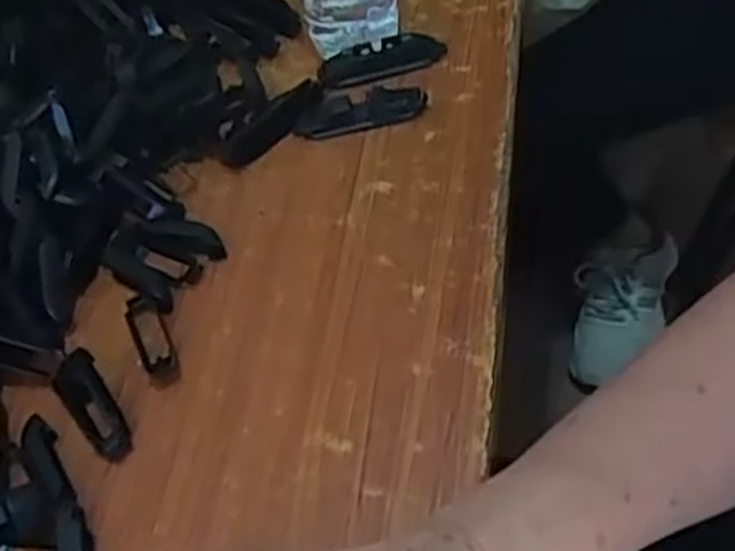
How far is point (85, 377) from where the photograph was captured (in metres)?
0.437

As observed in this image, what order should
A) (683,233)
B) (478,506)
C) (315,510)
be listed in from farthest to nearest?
(683,233)
(315,510)
(478,506)

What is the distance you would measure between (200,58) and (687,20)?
0.408 meters

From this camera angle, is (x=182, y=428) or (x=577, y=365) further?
(x=577, y=365)

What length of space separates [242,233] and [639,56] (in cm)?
42.6

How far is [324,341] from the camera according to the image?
44.2 centimetres

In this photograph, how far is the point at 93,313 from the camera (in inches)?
19.03

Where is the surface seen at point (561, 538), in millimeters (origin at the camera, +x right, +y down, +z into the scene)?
(61, 82, 275)

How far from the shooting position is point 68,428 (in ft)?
1.434

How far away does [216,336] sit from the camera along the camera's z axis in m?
0.459

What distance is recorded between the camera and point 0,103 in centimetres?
53.1

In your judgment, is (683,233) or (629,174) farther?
(683,233)

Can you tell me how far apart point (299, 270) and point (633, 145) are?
518 mm

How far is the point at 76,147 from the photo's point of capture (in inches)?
20.27

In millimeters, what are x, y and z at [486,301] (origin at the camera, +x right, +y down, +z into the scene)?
(61, 13, 441)

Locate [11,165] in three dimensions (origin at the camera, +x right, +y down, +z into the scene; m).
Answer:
(-0.200, -0.062, 0.486)

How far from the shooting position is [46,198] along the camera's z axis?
491 mm

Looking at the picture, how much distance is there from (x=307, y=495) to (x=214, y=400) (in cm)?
7.2

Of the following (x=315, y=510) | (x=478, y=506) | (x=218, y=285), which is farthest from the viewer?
(x=218, y=285)

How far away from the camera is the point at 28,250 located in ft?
1.543

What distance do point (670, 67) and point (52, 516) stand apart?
61.0 centimetres

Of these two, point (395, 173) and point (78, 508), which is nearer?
point (78, 508)

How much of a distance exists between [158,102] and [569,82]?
0.402 meters
